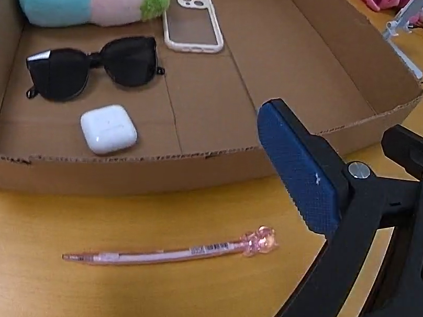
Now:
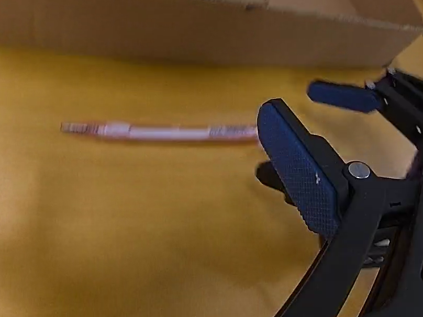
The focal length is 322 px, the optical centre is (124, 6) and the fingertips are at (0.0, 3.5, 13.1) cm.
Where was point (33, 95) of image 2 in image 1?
[37, 232]
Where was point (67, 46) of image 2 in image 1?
[63, 192]
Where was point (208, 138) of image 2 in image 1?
[190, 256]
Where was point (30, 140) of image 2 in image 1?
[36, 267]
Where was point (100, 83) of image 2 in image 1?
[93, 219]
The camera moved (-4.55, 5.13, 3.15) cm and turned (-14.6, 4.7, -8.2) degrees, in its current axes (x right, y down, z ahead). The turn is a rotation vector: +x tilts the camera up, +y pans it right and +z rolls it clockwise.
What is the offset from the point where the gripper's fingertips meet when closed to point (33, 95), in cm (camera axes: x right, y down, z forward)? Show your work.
Same point in image 1: (37, 232)
Lens distortion: too large to triangulate
Estimated depth ~ 19.2 cm
Right of the camera ~ -5.7 cm
Down from the camera ~ 5.7 cm
Offset = (right, down, depth) - fingertips = (-5.7, 5.7, 19.2) - (0.0, 3.5, 13.1) = (-5.7, 2.2, 6.1) cm
Between the fingers? no
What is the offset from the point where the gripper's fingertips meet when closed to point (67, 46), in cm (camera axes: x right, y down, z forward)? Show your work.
Same point in image 1: (63, 192)
Lens distortion: too large to triangulate
Estimated depth ~ 21.1 cm
Right of the camera = (x - centre x) * depth / focal length = (67 - 124) * 21.1 / 322 = -3.7 cm
Down from the camera = (y - centre y) * depth / focal length = (46 - 6) * 21.1 / 322 = 2.6 cm
Offset = (right, down, depth) - fingertips = (-3.7, 2.6, 21.1) - (0.0, 3.5, 13.1) = (-3.7, -0.9, 8.0) cm
Between the fingers? no
